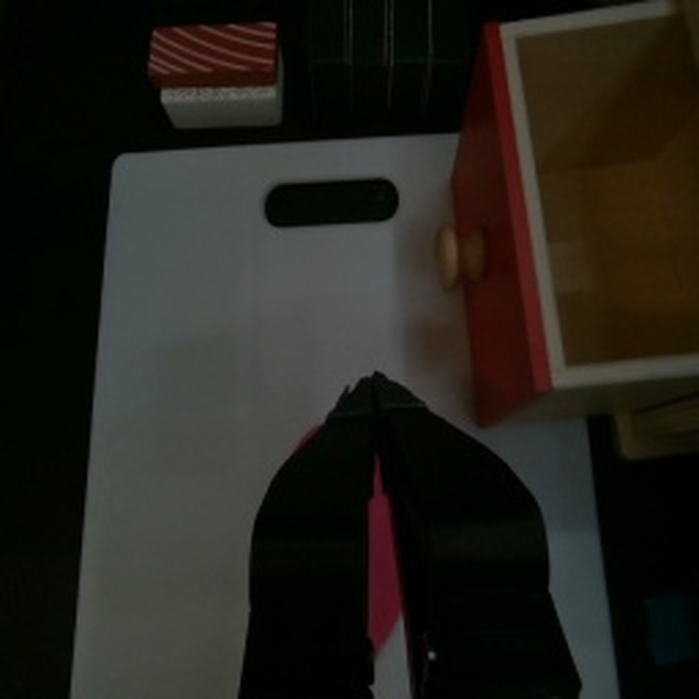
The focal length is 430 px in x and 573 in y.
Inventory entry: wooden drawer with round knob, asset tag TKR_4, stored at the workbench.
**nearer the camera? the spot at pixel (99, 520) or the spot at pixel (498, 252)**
The spot at pixel (498, 252)

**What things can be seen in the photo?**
A cutting board, an open drawer with a knob, small boxes, a pink object and a dark gripper are in view.

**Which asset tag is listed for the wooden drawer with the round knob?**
Asset tag TKR_4

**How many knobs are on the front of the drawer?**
There is one knob on the drawer front.

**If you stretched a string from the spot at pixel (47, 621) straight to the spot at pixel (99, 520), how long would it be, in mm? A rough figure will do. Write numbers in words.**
Forty-seven millimetres

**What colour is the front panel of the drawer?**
Red

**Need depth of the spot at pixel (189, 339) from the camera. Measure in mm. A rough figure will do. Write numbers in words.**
Two hundred fifty-two millimetres

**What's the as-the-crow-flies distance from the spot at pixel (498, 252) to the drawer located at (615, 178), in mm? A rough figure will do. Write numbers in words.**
One hundred twenty-nine millimetres

